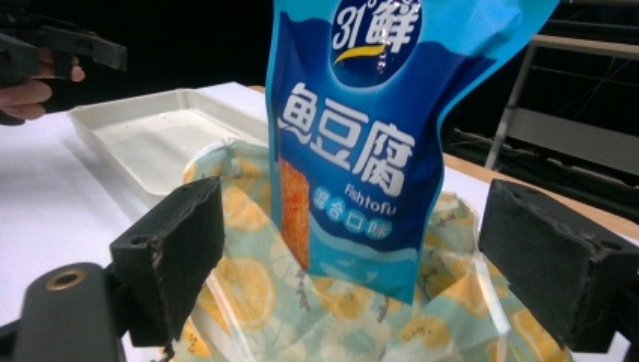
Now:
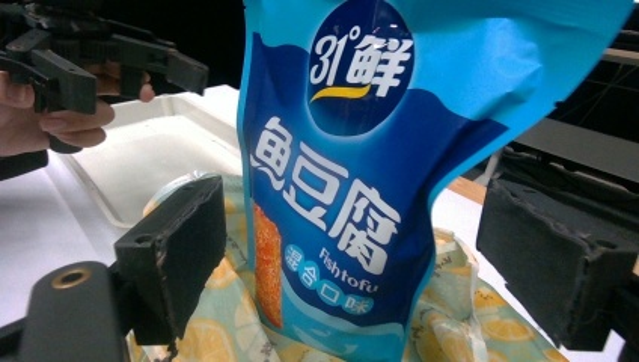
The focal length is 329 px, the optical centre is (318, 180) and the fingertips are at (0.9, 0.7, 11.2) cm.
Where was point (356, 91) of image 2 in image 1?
[374, 49]
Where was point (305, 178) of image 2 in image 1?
[330, 128]
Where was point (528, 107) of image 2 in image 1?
[511, 44]
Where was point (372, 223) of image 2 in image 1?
[391, 151]
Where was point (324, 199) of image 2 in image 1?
[348, 143]
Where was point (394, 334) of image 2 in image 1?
[408, 260]
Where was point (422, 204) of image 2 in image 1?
[432, 129]
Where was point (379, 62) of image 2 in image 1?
[392, 24]
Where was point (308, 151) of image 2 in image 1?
[332, 104]
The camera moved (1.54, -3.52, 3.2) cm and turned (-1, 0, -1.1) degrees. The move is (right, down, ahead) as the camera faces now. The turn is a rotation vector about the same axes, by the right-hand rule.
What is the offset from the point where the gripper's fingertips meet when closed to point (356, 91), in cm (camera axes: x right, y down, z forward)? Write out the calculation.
In image 1: (374, 49)
Lens distortion: small
With the camera's turn undone = (374, 49) rotated by (1, 0, 1.1) degrees = (377, 43)
Shift in y = 43 - 91 = -48 px
Pixels from centre = 43 - 180 = -137 px
Depth = (focal length * move down - pixels from centre * move ahead) / shift = (329 * (-3.52) - (-137) * 3.2) / (-48) = (-1158.08 - (-438.4)) / (-48) = -719.68 / (-48) = 15.0 cm
Right of the camera = (x - centre x) * depth / focal length = (356 - 318) * 15.0 / 329 = 1.7 cm
Down from the camera = (y - centre y) * depth / focal length = (91 - 180) * 15.0 / 329 = -4.1 cm
Offset = (right, down, depth) - fingertips = (1.7, -4.1, 15.0) - (0.9, 0.7, 11.2) = (0.8, -4.8, 3.8) cm
Between the fingers? no
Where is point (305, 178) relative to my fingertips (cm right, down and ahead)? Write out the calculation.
In image 1: (330, 128)
Lens distortion: small
With the camera's turn undone = (330, 128) rotated by (1, 0, 1.1) degrees = (331, 122)
Shift in y = 122 - 178 = -56 px
Pixels from centre = 122 - 180 = -58 px
Depth = (focal length * move down - pixels from centre * move ahead) / shift = (329 * (-3.52) - (-58) * 3.2) / (-56) = (-1158.08 - (-185.6)) / (-56) = -972.48 / (-56) = 17.4 cm
Right of the camera = (x - centre x) * depth / focal length = (305 - 318) * 17.4 / 329 = -0.7 cm
Down from the camera = (y - centre y) * depth / focal length = (178 - 180) * 17.4 / 329 = -0.1 cm
Offset = (right, down, depth) - fingertips = (-0.7, -0.1, 17.4) - (0.9, 0.7, 11.2) = (-1.6, -0.8, 6.2) cm
Between the fingers? no
